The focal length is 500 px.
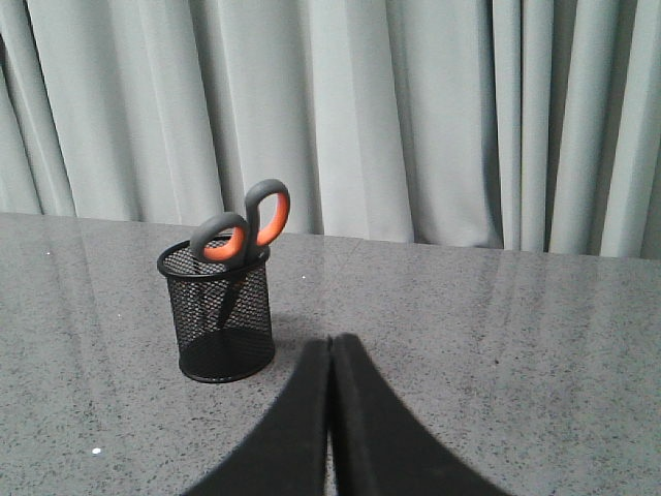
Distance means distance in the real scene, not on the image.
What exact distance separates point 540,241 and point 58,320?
1.852ft

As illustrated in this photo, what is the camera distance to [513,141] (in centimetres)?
60.8

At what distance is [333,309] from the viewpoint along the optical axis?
1.684 feet

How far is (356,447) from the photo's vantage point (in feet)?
0.234

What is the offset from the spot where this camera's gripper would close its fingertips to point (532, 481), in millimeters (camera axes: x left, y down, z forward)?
(-118, 115, 190)

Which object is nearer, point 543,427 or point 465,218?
point 543,427

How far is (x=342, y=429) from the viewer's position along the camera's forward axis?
8.6 centimetres

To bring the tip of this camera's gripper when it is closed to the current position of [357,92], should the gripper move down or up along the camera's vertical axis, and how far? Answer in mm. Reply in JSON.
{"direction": "up", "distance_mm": 209}

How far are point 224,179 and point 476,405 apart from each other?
1.693 feet

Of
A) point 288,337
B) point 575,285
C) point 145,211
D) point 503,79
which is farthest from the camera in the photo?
point 145,211

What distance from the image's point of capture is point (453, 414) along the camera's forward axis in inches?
14.27

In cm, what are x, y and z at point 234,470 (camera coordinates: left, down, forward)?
(1.3, 3.0, 6.6)

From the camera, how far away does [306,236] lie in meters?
0.709

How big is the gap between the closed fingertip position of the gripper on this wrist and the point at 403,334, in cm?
35.9

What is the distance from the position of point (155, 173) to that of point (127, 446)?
531 mm

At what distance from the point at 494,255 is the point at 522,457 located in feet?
1.074

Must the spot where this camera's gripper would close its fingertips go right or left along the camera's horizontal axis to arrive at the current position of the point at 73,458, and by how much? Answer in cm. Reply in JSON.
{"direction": "left", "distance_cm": 17.4}

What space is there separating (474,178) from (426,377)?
1.085 ft

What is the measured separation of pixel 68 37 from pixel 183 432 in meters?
0.615

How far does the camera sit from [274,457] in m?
0.069

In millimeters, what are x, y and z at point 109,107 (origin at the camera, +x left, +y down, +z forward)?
(336, -193, 764)

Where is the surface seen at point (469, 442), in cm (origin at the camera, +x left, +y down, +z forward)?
(-8.9, 13.6, 33.7)

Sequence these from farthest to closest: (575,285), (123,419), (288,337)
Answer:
(575,285), (288,337), (123,419)

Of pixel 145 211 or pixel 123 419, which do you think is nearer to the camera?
pixel 123 419

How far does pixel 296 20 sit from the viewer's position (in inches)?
25.48

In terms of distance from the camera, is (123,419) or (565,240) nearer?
(123,419)

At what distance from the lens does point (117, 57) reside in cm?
75.5
